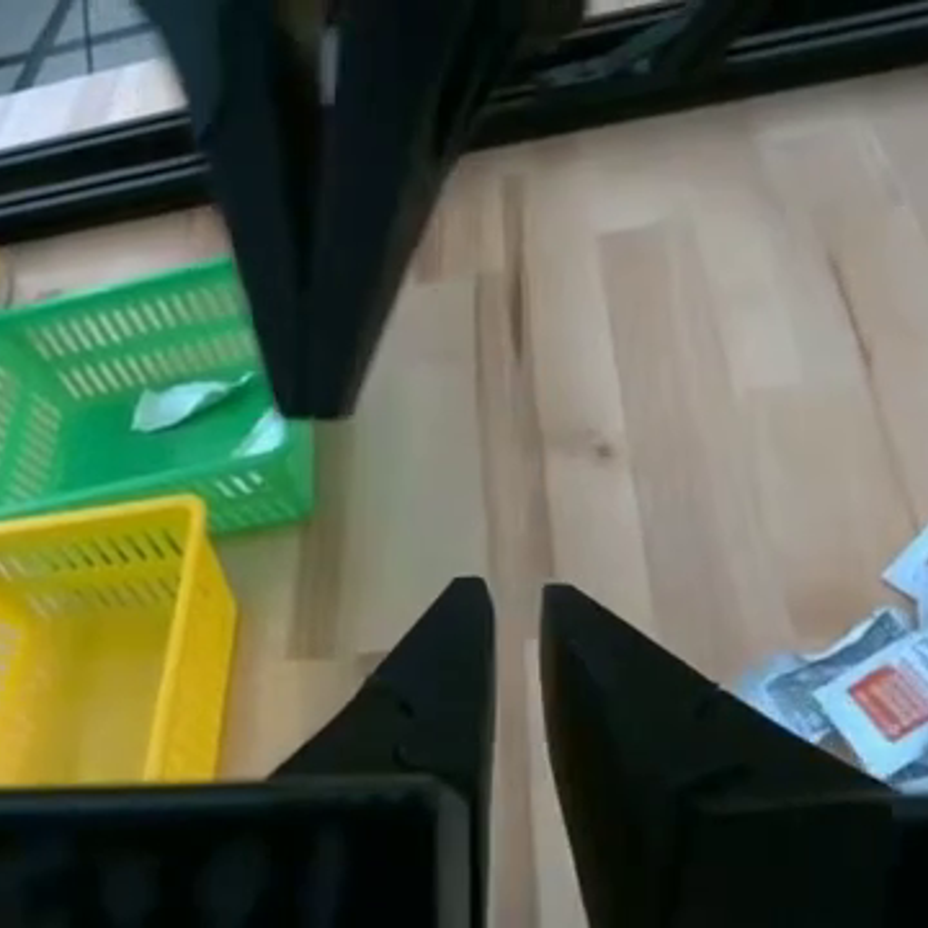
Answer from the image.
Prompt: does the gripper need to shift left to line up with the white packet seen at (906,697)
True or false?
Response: false

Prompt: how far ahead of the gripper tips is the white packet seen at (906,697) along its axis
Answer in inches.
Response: 4.1

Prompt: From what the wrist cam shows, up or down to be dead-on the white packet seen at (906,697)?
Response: down

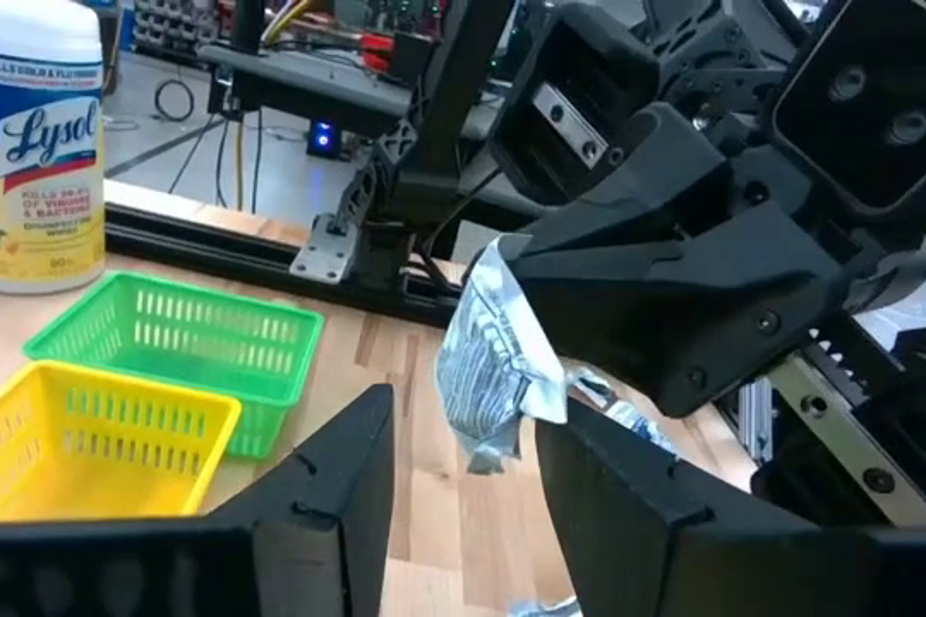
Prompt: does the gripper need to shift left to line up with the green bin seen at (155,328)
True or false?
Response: true

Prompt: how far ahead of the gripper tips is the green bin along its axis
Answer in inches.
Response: 11.1

